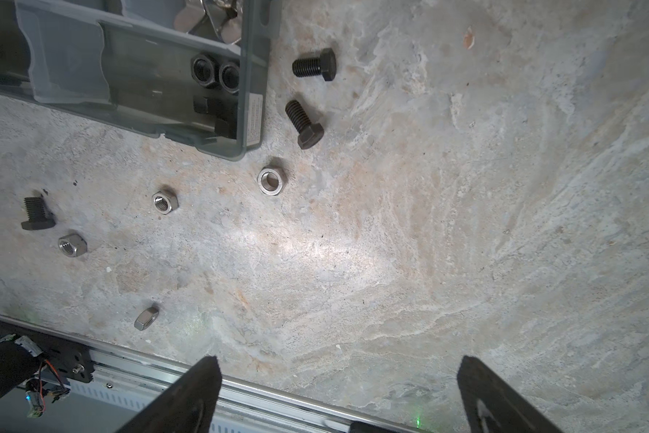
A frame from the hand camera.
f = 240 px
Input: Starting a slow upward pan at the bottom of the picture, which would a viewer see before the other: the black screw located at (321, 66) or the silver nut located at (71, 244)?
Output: the silver nut
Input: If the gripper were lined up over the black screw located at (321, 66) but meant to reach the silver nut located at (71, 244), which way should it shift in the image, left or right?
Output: left
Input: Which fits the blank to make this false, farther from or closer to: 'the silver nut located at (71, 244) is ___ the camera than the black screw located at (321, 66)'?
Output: closer to
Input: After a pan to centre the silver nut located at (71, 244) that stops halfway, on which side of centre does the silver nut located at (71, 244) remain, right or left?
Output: left
